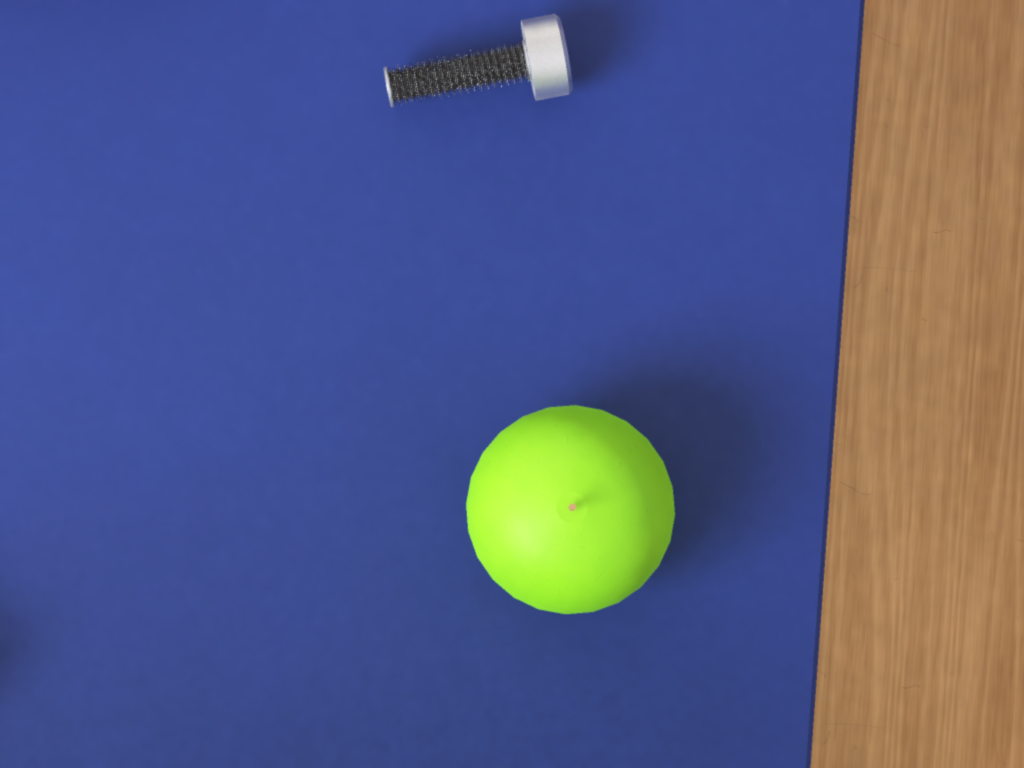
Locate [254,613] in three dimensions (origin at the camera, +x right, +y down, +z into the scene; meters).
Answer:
(-0.096, 0.086, 0.804)

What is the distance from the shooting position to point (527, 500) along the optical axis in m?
0.74

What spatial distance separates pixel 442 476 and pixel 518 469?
0.228 feet

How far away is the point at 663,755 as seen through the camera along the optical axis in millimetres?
799

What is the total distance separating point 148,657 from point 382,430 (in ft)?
0.40

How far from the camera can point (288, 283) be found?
2.670 ft

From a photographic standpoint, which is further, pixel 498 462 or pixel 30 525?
pixel 30 525

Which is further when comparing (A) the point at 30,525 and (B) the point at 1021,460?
(B) the point at 1021,460

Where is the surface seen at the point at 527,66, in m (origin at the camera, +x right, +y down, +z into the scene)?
(0.006, -0.118, 0.797)

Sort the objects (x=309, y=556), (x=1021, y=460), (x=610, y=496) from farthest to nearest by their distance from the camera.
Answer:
1. (x=1021, y=460)
2. (x=309, y=556)
3. (x=610, y=496)

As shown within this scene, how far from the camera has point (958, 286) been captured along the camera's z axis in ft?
4.94

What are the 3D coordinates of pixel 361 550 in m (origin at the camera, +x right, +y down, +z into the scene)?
(-0.056, 0.062, 0.806)

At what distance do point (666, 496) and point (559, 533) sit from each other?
44mm

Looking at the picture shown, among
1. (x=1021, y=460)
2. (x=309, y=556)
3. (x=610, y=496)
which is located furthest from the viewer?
(x=1021, y=460)

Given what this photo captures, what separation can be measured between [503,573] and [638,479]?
58mm

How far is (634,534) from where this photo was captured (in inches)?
29.24

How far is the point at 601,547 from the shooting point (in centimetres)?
73.9

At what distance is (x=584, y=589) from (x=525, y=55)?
7.91 inches

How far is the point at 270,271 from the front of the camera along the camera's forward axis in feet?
2.67

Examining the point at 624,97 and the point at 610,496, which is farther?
the point at 624,97

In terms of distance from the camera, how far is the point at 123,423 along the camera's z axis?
810mm

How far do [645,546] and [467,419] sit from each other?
0.322 ft

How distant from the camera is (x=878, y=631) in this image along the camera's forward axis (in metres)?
1.49
